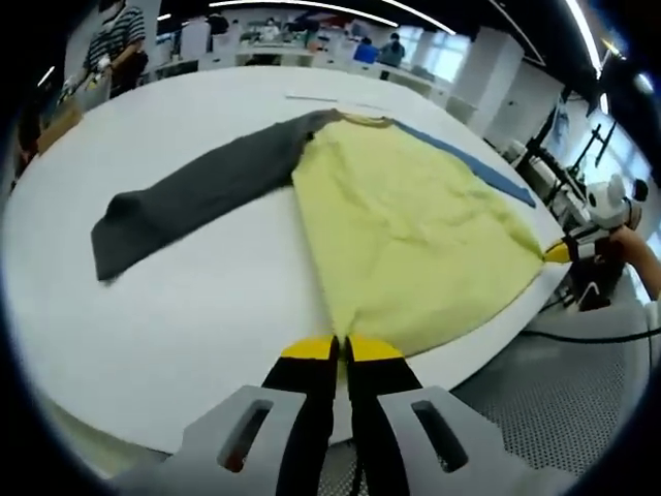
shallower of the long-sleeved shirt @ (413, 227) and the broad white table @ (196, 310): The broad white table.
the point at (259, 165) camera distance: 22.7 centimeters.
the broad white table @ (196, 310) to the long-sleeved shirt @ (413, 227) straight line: 20.2 centimeters.
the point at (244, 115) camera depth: 32.2 centimeters.
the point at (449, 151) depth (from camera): 41.1 centimeters.
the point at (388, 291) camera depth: 15.4 centimeters.
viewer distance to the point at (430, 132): 46.7 centimeters.
